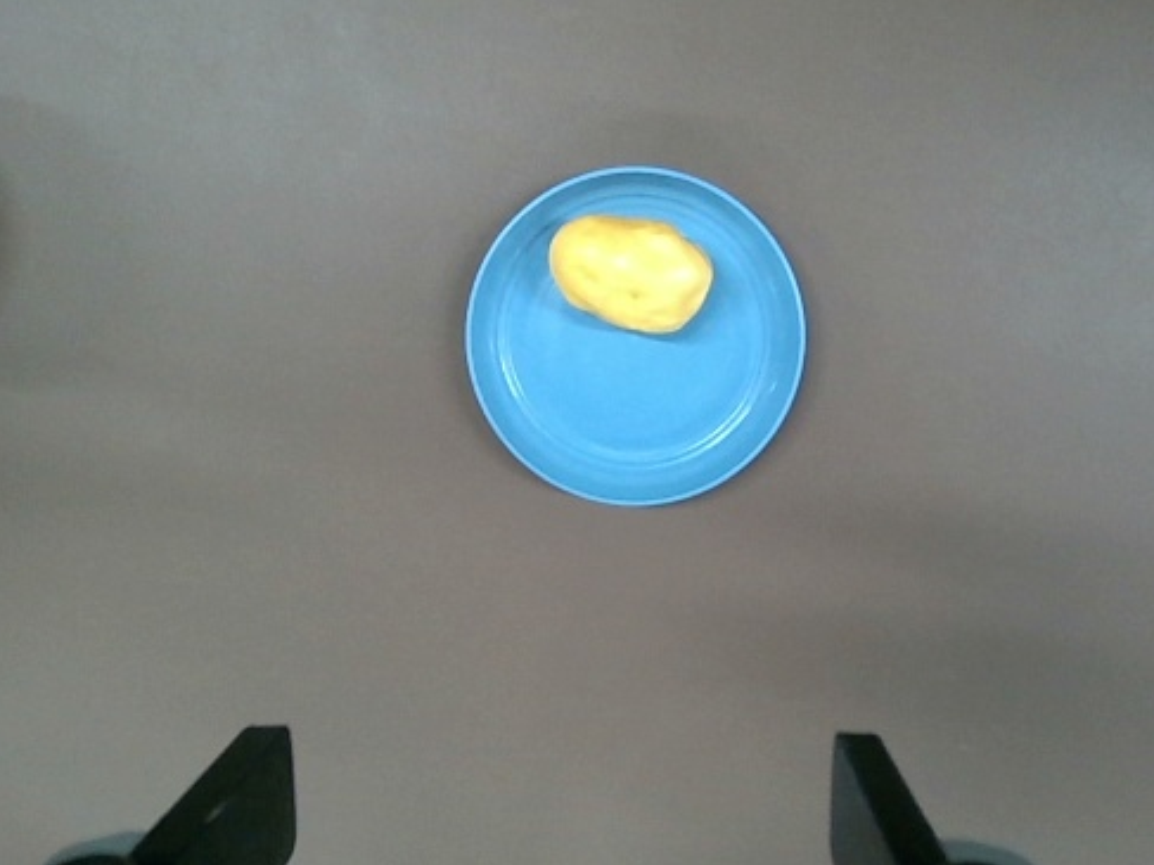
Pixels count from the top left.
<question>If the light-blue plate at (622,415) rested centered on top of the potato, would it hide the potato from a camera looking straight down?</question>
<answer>yes</answer>
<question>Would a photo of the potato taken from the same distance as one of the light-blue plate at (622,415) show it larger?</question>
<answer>no</answer>
